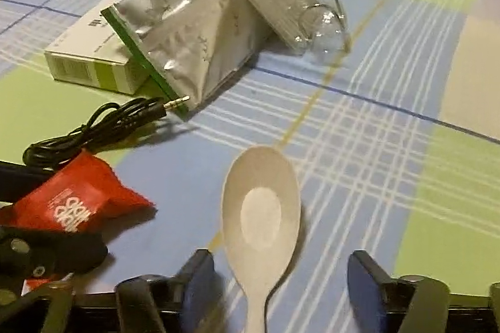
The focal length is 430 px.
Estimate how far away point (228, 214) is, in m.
0.184
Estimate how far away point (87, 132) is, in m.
0.213
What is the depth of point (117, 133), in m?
0.218
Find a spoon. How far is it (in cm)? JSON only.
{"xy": [261, 212], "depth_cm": 18.2}
